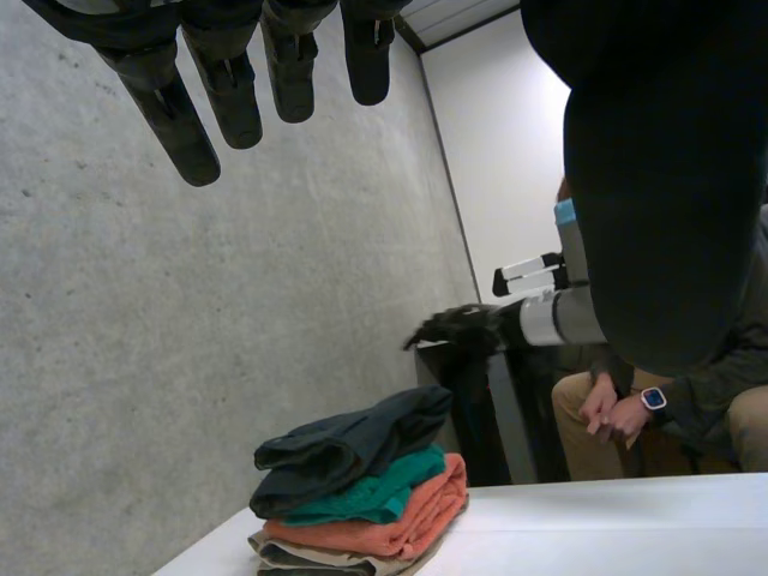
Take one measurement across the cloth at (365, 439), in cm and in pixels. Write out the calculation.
True size ≈ 27.0 cm
Endpoints: (259, 484), (450, 403)
Size in the image = √((450 - 259)² + (484 - 403)²) = 207 px
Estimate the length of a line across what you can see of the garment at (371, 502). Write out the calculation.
True size ≈ 5.2 cm
Endpoints: (360, 480), (381, 523)
Size in the image = √((381 - 360)² + (523 - 480)²) = 48 px
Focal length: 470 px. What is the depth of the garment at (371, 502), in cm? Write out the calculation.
Depth = focal length × true size / size in the image = 470 × 5.2 / 48 = 50.9 cm
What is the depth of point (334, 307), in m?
1.361
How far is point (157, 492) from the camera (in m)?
0.750
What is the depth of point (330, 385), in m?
1.256
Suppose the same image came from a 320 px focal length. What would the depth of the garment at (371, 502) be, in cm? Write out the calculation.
Depth = focal length × true size / size in the image = 320 × 5.2 / 48 = 34.7 cm
